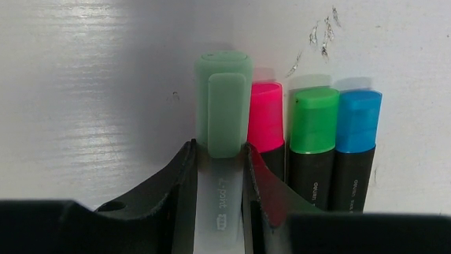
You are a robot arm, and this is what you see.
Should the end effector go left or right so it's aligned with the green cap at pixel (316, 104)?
right

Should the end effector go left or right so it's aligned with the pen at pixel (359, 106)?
right

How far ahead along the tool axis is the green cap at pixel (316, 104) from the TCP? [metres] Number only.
0.024

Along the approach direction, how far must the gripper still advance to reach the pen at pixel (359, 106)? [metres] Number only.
0.029

